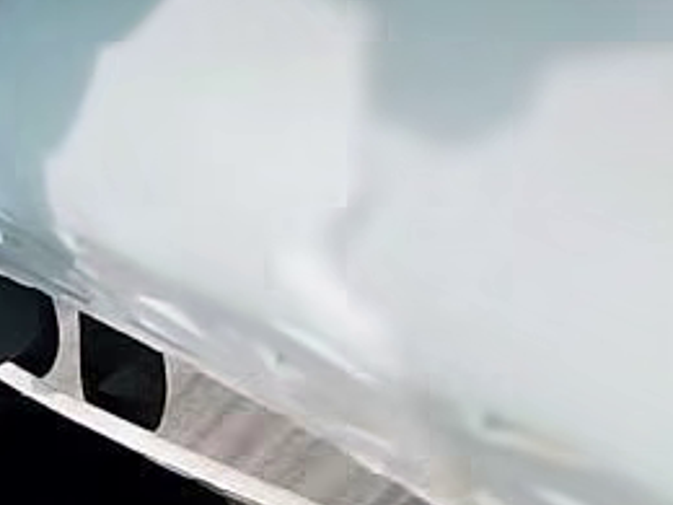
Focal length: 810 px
the spot at pixel (x=63, y=192) camera depth (millimeters): 68
the spot at pixel (x=42, y=226) distance to camera (millimeters): 72
the spot at pixel (x=120, y=164) distance from viewpoint (millimeters): 65
the spot at pixel (x=68, y=182) range from camera (millimeters): 68
camera range to the spot at pixel (x=407, y=369) (millimeters): 62
